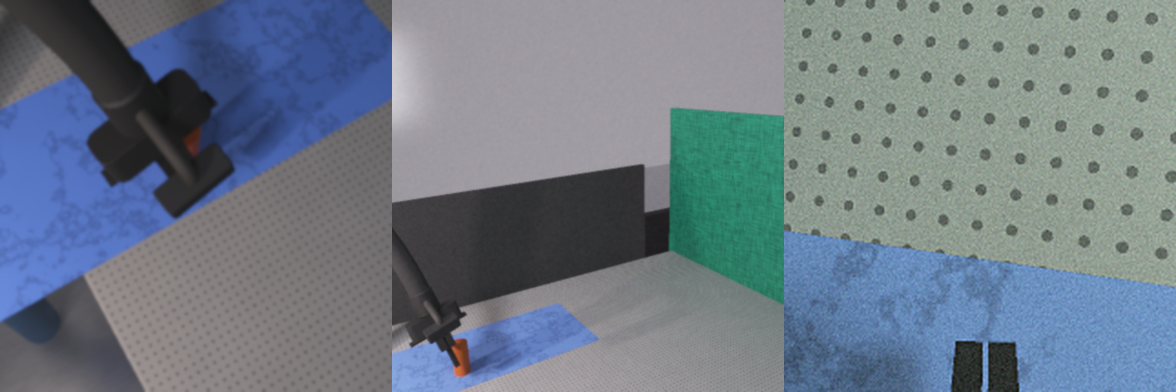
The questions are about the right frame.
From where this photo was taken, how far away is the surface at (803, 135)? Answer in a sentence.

The camera is separated from the surface at (803, 135) by 18.2 centimeters.

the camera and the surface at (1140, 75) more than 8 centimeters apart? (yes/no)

yes

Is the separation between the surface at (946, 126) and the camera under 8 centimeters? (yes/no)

no

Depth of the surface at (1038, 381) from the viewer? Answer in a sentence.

Along the camera's viewing axis, the surface at (1038, 381) is 16.6 centimeters out.

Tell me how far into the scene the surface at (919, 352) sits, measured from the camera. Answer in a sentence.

Along the camera's viewing axis, the surface at (919, 352) is 17.5 centimeters out.

